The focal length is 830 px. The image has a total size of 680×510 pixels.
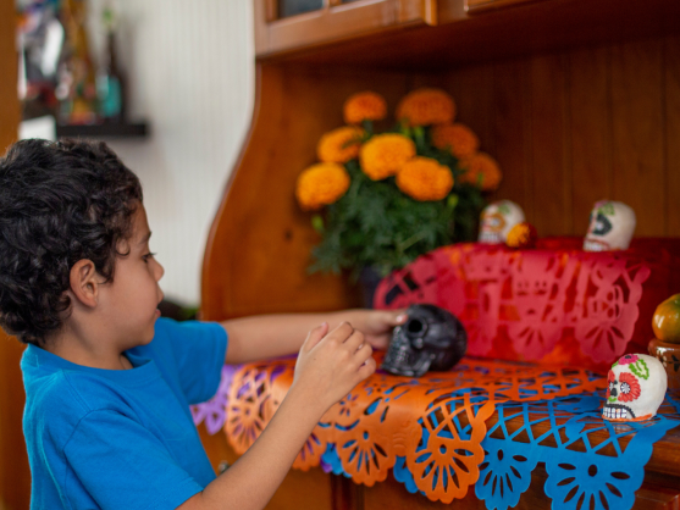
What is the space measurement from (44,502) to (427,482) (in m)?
0.41

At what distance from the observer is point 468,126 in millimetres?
1460

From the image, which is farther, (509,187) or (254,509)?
(509,187)

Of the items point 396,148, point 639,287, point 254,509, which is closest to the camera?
point 254,509

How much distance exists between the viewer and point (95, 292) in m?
0.89

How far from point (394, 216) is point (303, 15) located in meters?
0.33

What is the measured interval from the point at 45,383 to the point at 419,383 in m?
0.43

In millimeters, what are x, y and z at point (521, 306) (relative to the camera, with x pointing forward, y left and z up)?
(1139, -245, -70)

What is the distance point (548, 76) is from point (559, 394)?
23.7 inches

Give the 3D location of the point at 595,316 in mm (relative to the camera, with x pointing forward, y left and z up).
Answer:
(1059, -318, -77)

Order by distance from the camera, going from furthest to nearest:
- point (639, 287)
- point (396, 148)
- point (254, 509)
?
point (396, 148)
point (639, 287)
point (254, 509)

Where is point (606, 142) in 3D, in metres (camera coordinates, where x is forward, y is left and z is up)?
(1.28, -0.40, 0.17)

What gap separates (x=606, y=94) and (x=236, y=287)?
64 centimetres

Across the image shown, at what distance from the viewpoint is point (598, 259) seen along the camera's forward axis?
1062 mm

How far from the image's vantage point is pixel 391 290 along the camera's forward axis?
128 cm

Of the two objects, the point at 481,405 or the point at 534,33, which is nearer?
the point at 481,405

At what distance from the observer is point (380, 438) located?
0.95 metres

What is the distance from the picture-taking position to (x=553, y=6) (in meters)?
0.99

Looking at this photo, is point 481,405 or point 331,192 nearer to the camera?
point 481,405

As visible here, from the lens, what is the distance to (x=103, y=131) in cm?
212

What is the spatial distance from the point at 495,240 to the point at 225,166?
34.6 inches

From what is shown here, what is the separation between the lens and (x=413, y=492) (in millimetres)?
917

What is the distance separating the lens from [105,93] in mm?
2266
